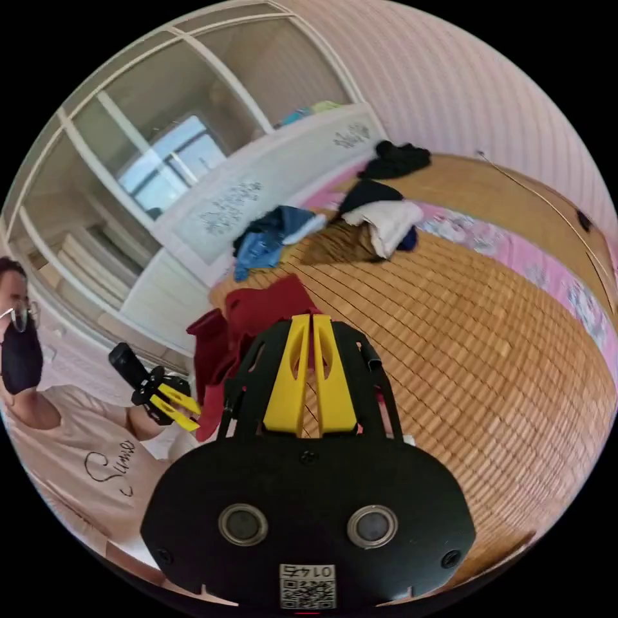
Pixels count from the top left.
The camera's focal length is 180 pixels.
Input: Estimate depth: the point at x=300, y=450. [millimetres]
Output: 46 millimetres
